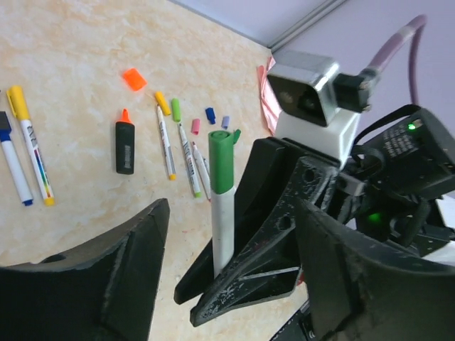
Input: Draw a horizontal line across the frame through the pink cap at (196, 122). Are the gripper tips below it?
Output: Yes.
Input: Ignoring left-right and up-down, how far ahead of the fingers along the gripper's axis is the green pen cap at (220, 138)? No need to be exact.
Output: 1 centimeter.
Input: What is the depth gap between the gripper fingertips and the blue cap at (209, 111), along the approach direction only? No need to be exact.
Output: 37 centimeters.
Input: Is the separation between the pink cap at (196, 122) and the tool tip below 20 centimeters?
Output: No.
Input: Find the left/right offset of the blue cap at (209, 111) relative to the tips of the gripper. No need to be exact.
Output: Left by 5 centimeters.
